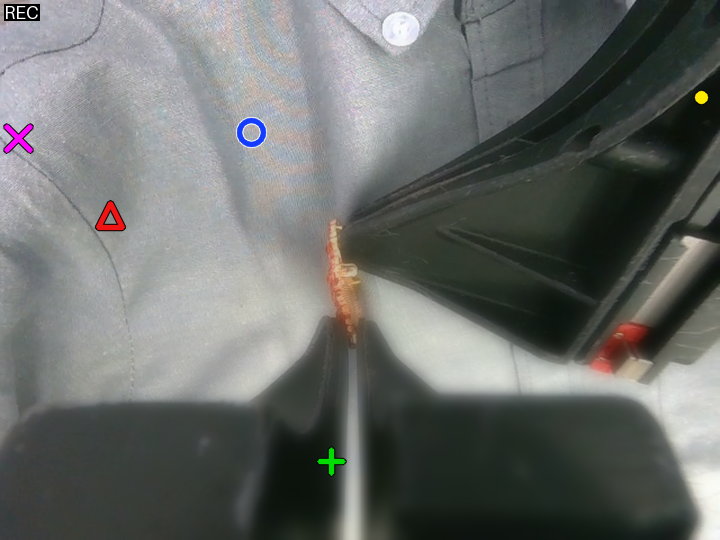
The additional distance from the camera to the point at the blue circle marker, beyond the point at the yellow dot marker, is 2.7 inches.
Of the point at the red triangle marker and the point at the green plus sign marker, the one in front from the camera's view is the point at the green plus sign marker.
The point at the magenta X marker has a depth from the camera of 5.7 inches.
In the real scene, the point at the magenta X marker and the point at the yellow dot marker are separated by 7.6 inches, point to point.
